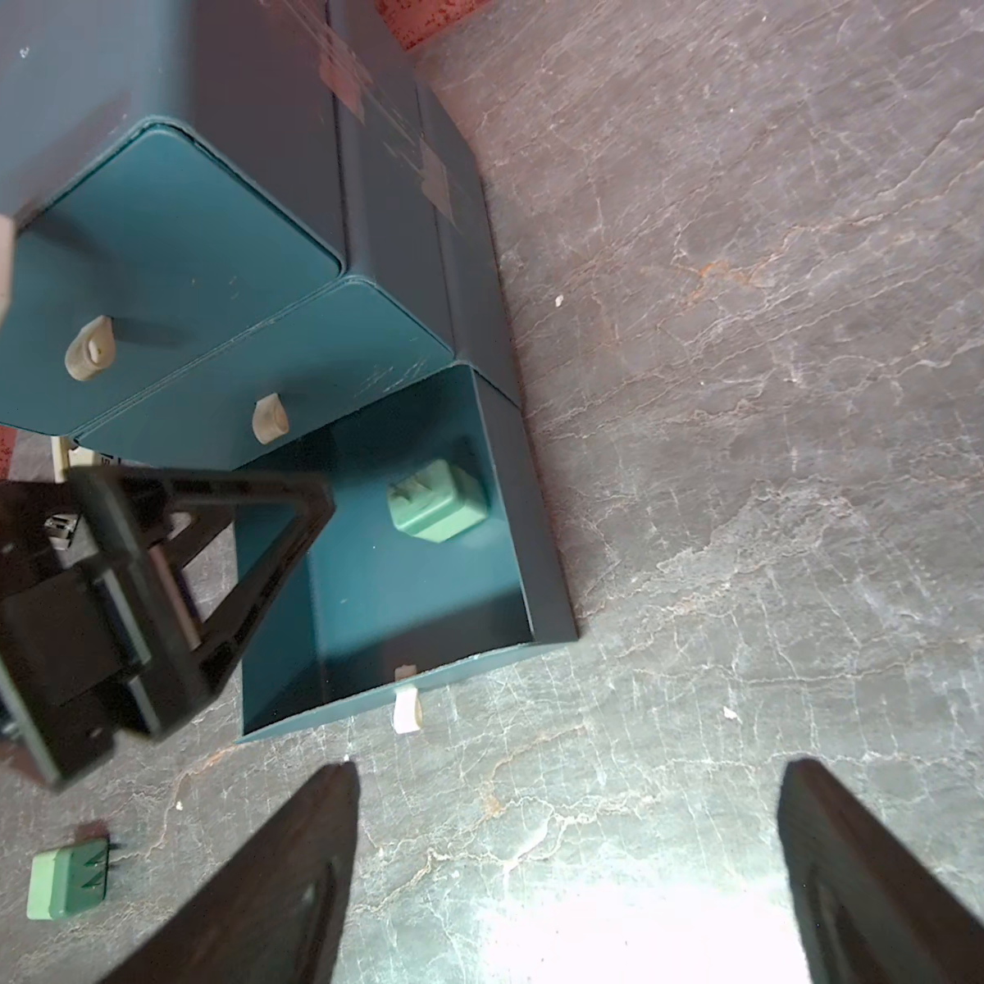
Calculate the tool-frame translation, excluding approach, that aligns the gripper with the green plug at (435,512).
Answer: 2.8 inches left, 2.4 inches down
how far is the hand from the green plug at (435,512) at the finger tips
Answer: Approx. 8.7 inches
